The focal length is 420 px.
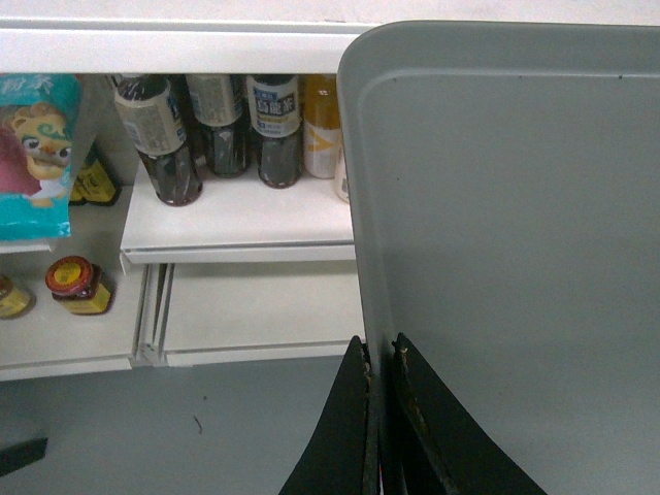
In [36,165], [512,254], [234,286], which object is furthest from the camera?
[234,286]

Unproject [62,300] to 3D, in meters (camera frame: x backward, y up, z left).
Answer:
(-0.703, -0.077, 0.471)

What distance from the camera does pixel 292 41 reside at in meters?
0.309

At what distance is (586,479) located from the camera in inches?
3.65

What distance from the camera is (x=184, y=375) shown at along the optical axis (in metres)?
0.892

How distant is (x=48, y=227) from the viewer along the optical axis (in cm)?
46.3

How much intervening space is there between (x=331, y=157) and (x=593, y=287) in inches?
19.21

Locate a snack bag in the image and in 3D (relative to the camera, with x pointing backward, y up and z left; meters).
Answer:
[37, 144], at (-0.505, 0.136, 0.369)

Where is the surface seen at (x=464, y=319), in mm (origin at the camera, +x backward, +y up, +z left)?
(-110, -17, -33)

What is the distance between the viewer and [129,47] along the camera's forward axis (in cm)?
30.0

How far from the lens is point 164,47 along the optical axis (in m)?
0.303

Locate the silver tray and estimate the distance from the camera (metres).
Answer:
[515, 258], 0.121 metres

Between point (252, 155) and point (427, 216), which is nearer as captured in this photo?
point (427, 216)

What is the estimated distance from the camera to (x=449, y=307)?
0.112 metres

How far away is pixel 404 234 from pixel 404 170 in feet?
0.081

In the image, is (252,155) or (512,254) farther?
(252,155)

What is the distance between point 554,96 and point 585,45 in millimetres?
20

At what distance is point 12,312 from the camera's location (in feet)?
2.413

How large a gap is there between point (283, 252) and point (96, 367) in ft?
1.476
